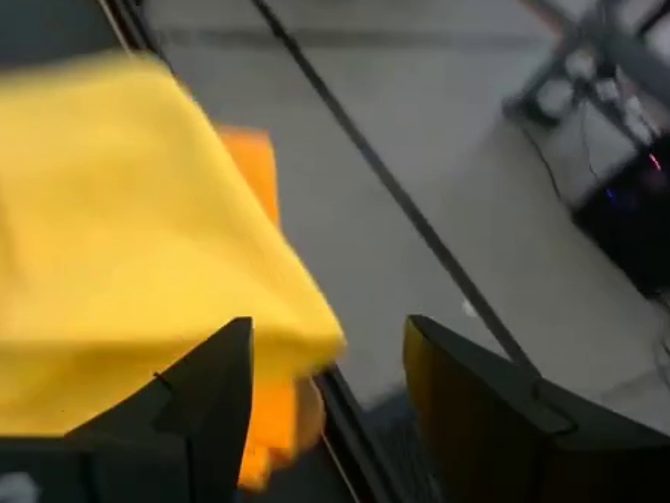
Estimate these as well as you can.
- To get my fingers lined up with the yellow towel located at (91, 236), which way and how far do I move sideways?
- left by 3.7 inches
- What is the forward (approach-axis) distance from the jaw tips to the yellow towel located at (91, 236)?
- approximately 4.2 inches
